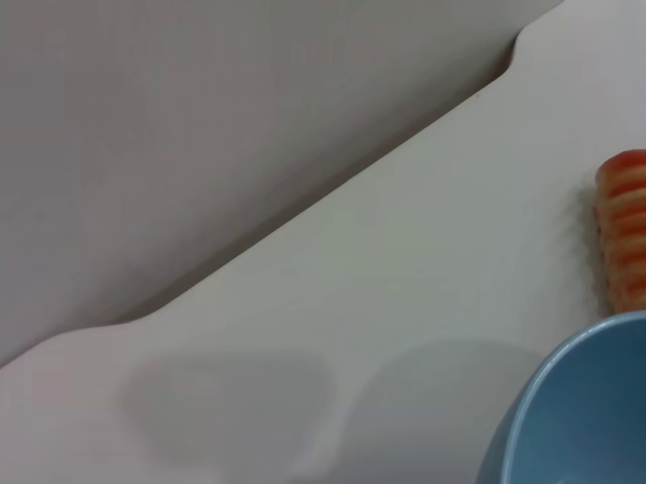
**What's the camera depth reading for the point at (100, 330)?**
About 34.1 cm.

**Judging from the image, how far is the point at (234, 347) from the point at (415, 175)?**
About 16.3 cm.

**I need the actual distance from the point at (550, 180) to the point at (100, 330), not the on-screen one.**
About 29.0 cm.

